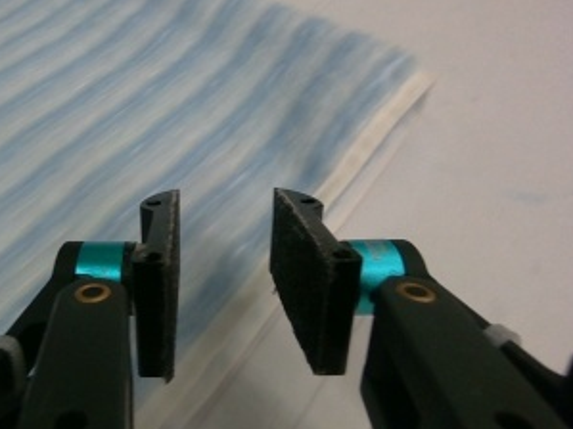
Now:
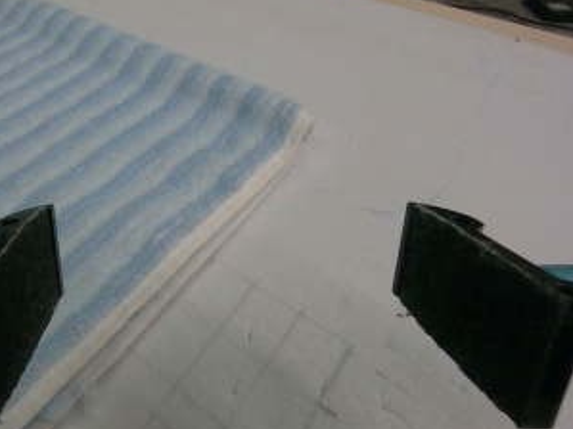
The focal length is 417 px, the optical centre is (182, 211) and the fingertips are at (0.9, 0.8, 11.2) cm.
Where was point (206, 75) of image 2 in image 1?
[289, 16]
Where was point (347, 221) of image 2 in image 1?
[486, 209]
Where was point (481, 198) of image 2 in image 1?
out of view
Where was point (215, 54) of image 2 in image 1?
out of view
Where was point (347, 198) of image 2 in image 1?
[482, 178]
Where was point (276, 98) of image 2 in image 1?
[383, 46]
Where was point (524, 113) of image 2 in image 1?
out of view
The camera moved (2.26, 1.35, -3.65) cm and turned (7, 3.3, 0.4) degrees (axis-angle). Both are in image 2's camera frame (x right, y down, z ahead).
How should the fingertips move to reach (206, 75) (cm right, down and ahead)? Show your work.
Same point in image 1: (289, 16)
Lens distortion: small
With the camera's turn undone = (289, 16) rotated by (-7, -3.3, -0.4) degrees = (258, 76)
Shift in x = 258 - 206 = 52 px
Pixels from centre = 258 - 182 = 76 px
Depth = (focal length * move right - pixels from centre * move ahead) / shift = (417 * 2.26 - 76 * (-3.65)) / 52 = (942.42 - (-277.4)) / 52 = 1219.82 / 52 = 23.5 cm
Right of the camera = (x - centre x) * depth / focal length = (206 - 182) * 23.5 / 417 = 1.4 cm
Down from the camera = (y - centre y) * depth / focal length = (75 - 211) * 23.5 / 417 = -7.7 cm
From the fingertips = (right, down, depth) - fingertips = (1.4, -7.7, 23.5) - (0.9, 0.8, 11.2) = (0.5, -8.5, 12.3) cm
If I closed now, would that point be between the fingertips? no
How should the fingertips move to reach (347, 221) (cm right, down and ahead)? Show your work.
Same point in image 1: (486, 209)
Lens distortion: small
With the camera's turn undone = (486, 209) rotated by (-7, -3.3, -0.4) degrees = (453, 257)
Shift in x = 453 - 347 = 106 px
Pixels from centre = 453 - 182 = 271 px
Depth = (focal length * move right - pixels from centre * move ahead) / shift = (417 * 2.26 - 271 * (-3.65)) / 106 = (942.42 - (-989.15)) / 106 = 1931.57 / 106 = 18.2 cm
Right of the camera = (x - centre x) * depth / focal length = (347 - 182) * 18.2 / 417 = 7.2 cm
Down from the camera = (y - centre y) * depth / focal length = (221 - 211) * 18.2 / 417 = 0.4 cm
From the fingertips = (right, down, depth) - fingertips = (7.2, 0.4, 18.2) - (0.9, 0.8, 11.2) = (6.3, -0.4, 7.0) cm
If I closed now, would that point be between the fingertips? no
